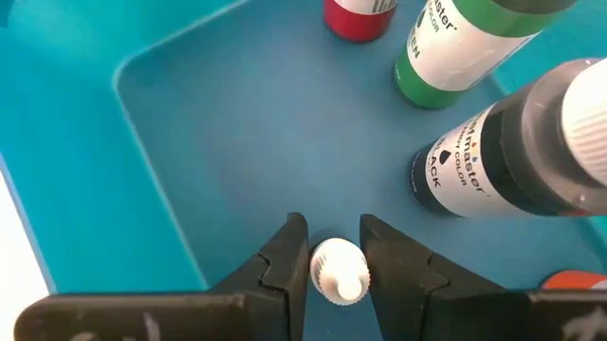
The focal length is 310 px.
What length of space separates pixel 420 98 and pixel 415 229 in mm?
59

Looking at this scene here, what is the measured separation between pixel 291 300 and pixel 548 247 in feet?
0.442

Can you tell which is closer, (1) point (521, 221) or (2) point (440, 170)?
(2) point (440, 170)

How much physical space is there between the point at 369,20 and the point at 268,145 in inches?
2.82

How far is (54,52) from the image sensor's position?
0.118 m

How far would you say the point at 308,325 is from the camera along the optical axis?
0.134 metres

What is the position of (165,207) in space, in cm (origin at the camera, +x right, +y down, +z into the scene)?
(-6.4, 1.6, 14.1)

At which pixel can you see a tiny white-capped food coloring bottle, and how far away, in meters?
(339, 271), 0.082 meters

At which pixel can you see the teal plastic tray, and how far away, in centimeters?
(142,170), 14.0 centimeters

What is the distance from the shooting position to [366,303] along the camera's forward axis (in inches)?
5.33

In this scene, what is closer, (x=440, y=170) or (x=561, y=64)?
(x=561, y=64)

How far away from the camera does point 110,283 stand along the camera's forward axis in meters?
0.091

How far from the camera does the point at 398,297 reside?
73 millimetres

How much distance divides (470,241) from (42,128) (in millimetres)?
170

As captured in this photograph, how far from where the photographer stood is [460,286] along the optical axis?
0.058 metres

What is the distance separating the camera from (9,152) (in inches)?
3.20

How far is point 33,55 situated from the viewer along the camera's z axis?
10.8 cm

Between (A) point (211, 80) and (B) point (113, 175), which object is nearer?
(B) point (113, 175)

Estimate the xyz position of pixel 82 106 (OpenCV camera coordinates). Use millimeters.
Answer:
(-89, -26, 122)
